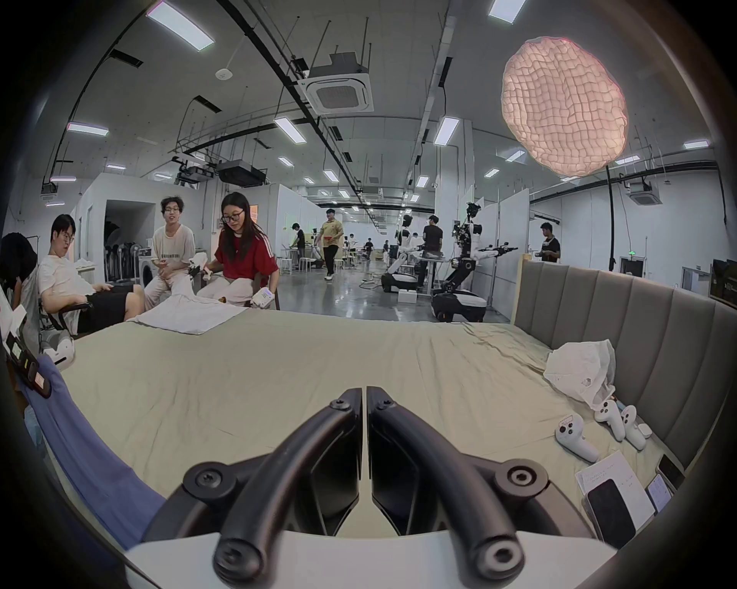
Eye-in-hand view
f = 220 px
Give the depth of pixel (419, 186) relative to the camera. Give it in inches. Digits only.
258.5
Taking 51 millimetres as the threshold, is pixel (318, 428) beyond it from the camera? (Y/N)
Y
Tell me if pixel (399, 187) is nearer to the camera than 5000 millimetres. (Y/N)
N
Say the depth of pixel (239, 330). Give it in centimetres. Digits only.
77.1
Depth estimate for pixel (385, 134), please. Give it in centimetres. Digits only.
552.3
